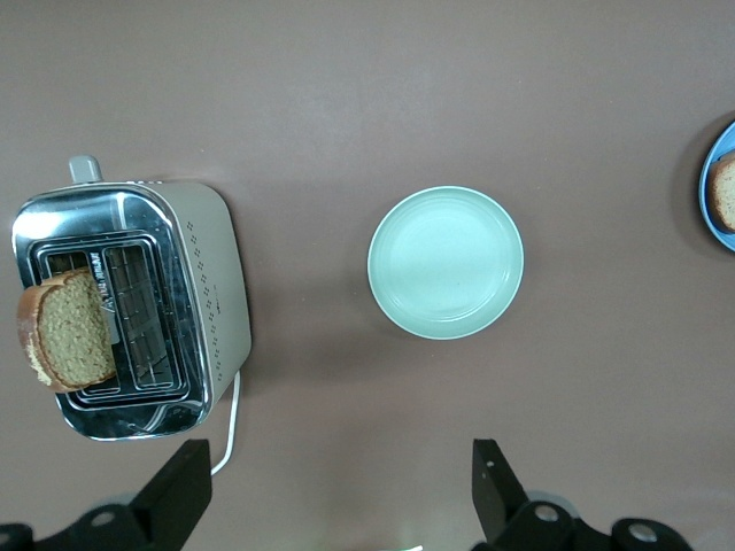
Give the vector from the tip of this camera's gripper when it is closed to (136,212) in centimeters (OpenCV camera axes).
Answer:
(-19.7, -12.2, 22.6)

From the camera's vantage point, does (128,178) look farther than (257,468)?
No

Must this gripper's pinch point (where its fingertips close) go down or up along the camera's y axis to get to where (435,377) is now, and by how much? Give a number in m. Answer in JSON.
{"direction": "down", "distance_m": 0.074}

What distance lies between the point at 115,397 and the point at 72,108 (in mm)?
364

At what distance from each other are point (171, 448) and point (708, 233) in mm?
803

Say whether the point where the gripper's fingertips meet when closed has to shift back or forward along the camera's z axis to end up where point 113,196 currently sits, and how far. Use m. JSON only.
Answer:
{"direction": "forward", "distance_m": 0.223}

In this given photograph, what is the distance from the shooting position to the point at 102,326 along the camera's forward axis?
43.5cm

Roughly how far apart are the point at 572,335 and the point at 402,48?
438 millimetres

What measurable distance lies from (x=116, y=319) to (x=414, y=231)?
0.350 metres

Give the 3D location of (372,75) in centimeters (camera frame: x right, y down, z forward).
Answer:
(0.2, -25.0, 53.9)

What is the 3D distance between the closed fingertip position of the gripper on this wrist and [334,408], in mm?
487

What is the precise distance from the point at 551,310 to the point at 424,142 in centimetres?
28.4

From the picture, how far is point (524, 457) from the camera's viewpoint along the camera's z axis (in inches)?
25.84

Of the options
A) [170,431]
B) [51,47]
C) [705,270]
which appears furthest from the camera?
[705,270]

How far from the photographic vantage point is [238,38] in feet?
1.730

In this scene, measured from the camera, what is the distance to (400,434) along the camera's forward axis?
0.645 metres

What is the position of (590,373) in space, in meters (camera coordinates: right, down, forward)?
(0.312, 0.132, 0.629)

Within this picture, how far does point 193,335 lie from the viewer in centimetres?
42.2

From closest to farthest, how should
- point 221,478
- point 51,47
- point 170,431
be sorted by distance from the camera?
1. point 170,431
2. point 51,47
3. point 221,478

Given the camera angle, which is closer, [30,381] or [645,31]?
[645,31]

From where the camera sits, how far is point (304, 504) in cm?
66.9

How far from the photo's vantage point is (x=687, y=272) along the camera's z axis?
0.599 m

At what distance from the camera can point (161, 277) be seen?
0.407 metres

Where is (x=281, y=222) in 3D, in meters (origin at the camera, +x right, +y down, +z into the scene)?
(-0.115, -0.076, 0.576)

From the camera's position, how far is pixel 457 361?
24.48 inches

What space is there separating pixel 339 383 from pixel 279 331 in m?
0.112

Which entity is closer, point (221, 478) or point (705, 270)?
point (705, 270)
